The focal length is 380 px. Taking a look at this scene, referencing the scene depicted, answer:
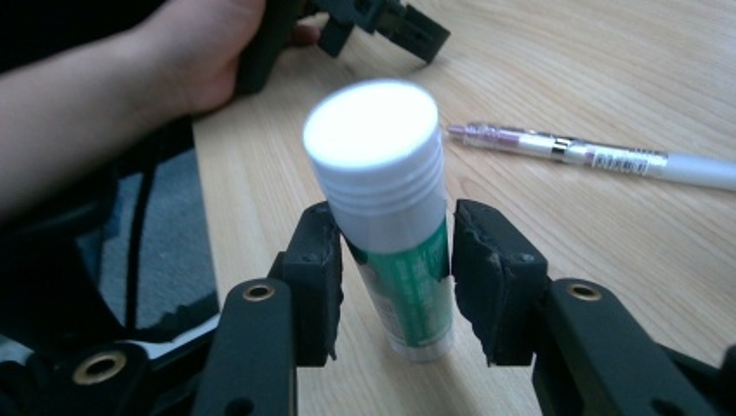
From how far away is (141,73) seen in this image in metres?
0.222

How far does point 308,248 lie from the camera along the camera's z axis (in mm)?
74

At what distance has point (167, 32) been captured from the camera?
21.5 centimetres

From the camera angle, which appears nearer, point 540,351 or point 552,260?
point 540,351

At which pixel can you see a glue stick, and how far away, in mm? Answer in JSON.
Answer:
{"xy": [394, 227], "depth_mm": 67}

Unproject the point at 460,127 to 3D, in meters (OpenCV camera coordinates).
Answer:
(0.049, -0.042, 0.198)

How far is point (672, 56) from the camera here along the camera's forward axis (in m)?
0.210

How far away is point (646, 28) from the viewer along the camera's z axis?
232mm

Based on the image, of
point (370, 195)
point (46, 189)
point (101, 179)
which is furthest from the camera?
point (101, 179)

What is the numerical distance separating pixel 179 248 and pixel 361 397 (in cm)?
115.7

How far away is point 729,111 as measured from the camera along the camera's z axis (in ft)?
0.578

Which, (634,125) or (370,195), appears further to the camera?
(634,125)

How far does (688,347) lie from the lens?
118mm

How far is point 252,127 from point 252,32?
0.194 ft

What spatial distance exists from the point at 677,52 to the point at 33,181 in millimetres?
385

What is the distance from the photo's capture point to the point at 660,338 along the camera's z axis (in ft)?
0.397

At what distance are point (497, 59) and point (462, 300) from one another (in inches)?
8.10

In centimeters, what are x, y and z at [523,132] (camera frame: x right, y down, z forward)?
(7.6, -3.6, 18.2)
